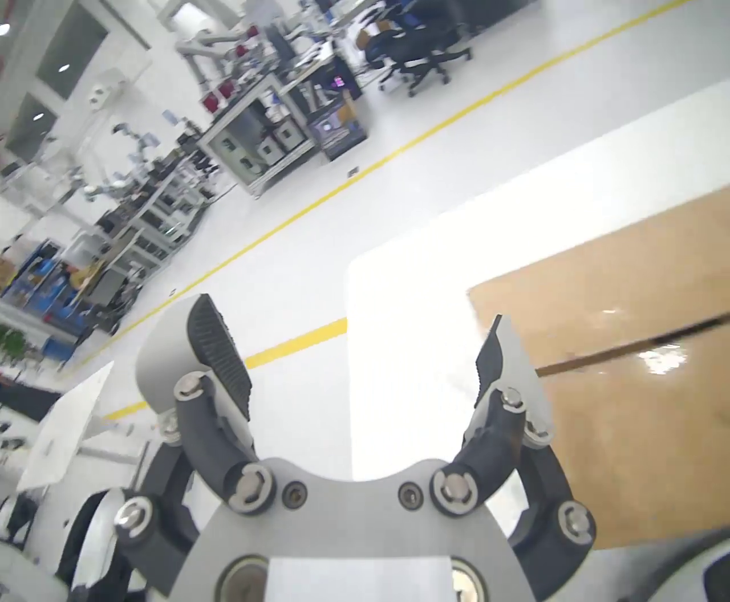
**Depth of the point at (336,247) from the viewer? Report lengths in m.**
1.96 m.

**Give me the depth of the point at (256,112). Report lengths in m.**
3.19 m.

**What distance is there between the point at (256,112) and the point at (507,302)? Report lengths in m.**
3.96 m.

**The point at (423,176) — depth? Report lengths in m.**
1.83 m.

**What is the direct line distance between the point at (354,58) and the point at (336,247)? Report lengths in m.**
3.21 m.

